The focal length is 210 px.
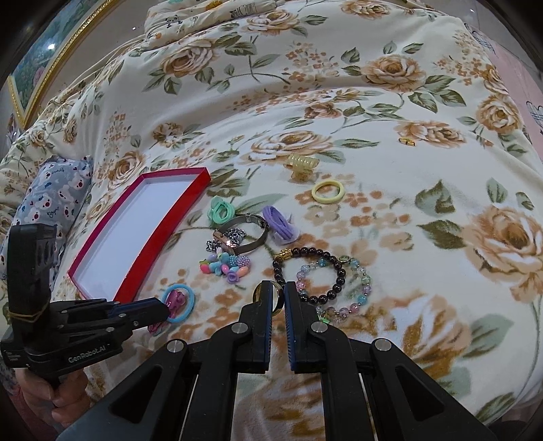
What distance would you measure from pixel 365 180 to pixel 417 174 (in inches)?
2.96

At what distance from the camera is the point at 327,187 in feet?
0.82

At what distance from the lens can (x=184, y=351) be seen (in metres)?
0.06

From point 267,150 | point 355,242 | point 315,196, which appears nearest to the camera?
point 355,242

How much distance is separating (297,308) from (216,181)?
0.991 feet

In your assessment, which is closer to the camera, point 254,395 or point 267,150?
point 254,395

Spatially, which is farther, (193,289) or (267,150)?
(267,150)

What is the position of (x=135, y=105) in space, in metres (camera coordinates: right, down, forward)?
(-0.433, -0.395, 0.448)

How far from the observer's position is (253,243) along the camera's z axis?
0.709 ft

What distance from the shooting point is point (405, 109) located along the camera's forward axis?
348 mm

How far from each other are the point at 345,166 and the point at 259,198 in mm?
127

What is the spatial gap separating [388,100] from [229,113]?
42.4cm

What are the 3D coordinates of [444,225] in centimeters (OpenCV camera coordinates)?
(17.4, -0.7, 16.2)

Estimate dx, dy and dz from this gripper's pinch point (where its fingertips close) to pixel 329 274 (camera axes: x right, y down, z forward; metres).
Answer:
(0.045, 0.000, 0.046)

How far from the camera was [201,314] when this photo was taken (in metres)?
0.18

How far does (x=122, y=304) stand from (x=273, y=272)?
0.15 metres

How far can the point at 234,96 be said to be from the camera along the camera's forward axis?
0.47m

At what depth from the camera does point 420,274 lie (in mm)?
141

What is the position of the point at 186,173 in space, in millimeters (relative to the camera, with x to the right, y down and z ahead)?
(-168, -111, 360)

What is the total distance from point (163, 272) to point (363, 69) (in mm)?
637

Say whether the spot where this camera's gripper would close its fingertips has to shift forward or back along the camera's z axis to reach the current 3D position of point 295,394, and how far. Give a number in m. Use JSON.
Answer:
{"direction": "back", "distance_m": 0.023}

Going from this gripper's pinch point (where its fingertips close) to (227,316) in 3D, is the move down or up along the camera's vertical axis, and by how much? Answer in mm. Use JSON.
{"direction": "down", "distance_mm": 37}

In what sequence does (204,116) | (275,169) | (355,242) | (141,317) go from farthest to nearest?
(204,116), (275,169), (355,242), (141,317)

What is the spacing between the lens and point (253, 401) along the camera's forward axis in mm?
107

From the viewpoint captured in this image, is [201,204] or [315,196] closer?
[315,196]

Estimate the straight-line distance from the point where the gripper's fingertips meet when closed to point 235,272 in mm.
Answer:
77

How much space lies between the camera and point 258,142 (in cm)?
37.7
